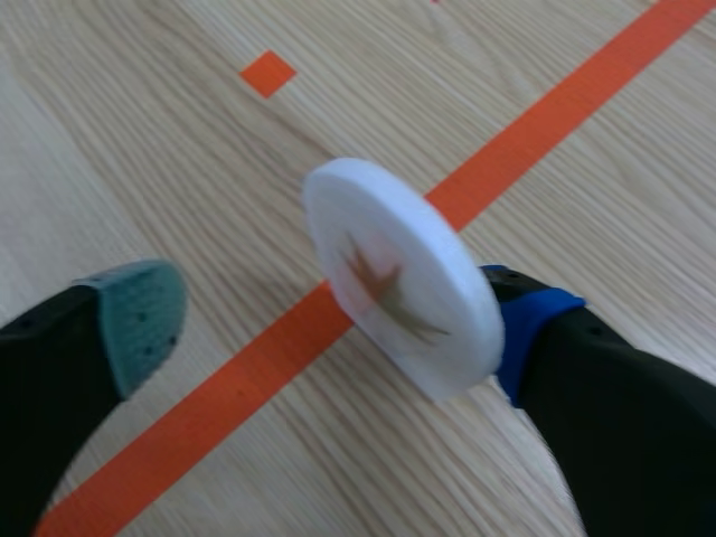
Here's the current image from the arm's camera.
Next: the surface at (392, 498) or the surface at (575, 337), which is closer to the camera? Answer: surface at (575, 337)
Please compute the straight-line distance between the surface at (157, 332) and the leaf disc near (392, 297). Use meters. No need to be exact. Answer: 0.06
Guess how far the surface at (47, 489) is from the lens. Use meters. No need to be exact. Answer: 0.08
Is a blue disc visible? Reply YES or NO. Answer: NO.
